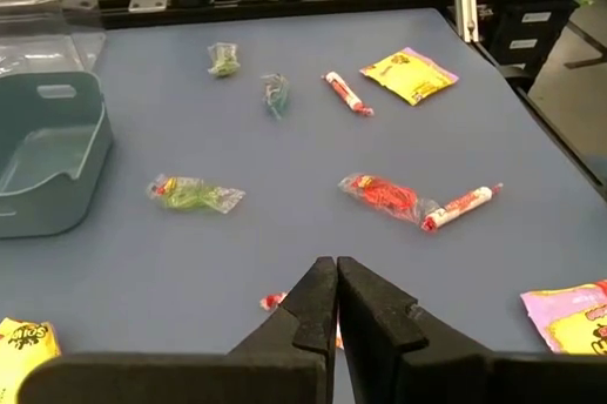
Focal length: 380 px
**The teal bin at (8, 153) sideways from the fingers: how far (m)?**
Roughly 0.28 m to the left for the teal bin at (8, 153).

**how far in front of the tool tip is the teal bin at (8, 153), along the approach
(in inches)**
Around 10 in to go.

